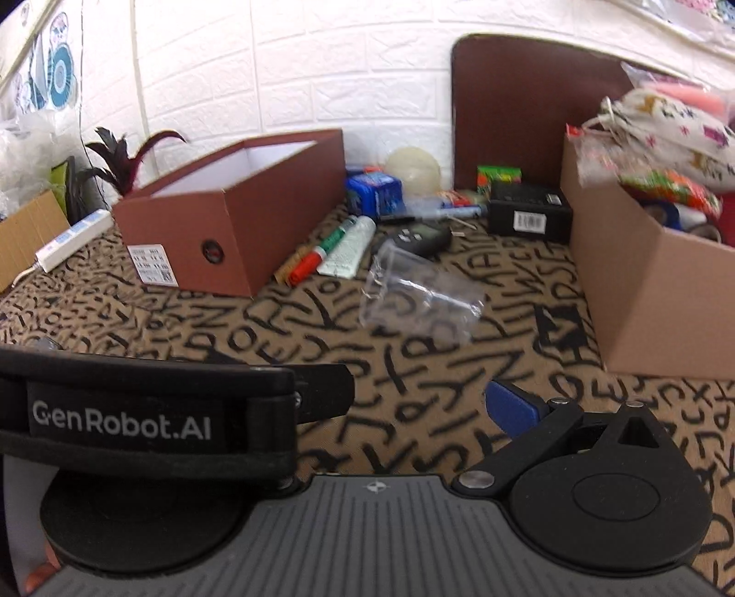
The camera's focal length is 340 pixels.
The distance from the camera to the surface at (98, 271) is 15.4 inches.
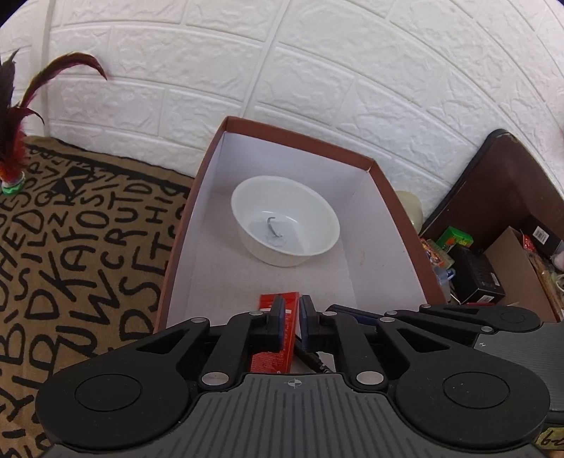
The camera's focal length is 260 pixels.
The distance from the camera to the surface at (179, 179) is 12.5 inches.
